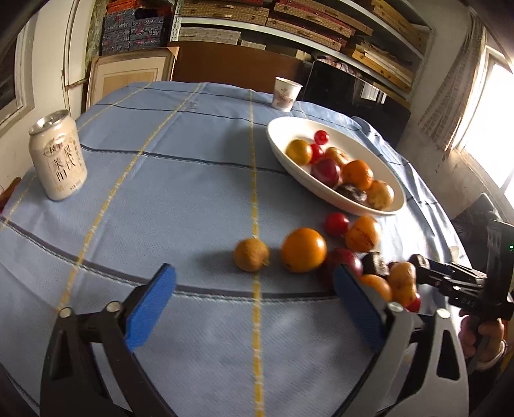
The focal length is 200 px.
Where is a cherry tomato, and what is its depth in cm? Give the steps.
Position in the image: (335, 224)
Opposite edges: (330, 236), (342, 213)
Apparent size = √((342 - 330)² + (236 - 213)²) = 26 px
Real size ≈ 2.7 cm
Depth = focal length × real size / apparent size = 200 × 2.7 / 26 = 20.8 cm
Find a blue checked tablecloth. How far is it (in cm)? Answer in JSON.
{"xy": [160, 192], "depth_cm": 19.1}
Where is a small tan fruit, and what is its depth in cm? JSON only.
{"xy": [251, 254], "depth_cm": 14.5}
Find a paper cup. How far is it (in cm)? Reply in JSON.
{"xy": [286, 94], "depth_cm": 43.3}
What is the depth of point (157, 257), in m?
0.145
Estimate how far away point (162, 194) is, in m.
0.190
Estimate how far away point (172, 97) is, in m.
0.384
